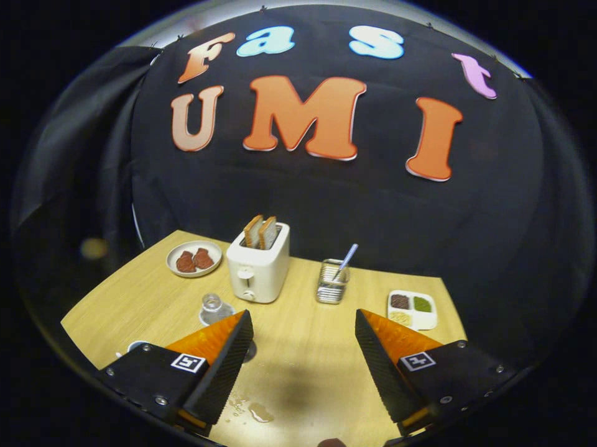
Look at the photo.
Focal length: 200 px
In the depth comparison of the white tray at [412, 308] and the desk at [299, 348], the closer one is the desk.
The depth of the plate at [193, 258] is 0.600 m.
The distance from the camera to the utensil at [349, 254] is 0.514 m.
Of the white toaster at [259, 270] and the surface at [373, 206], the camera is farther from the surface at [373, 206].
